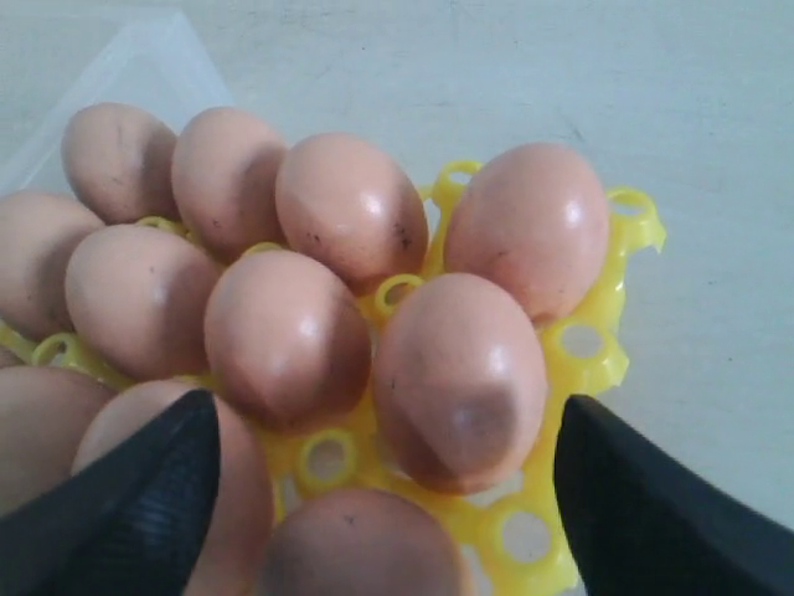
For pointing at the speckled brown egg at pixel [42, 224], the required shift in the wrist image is up.
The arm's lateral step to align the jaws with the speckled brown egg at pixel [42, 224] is 106 mm left.
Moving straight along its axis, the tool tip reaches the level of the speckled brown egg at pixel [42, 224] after 88 mm.
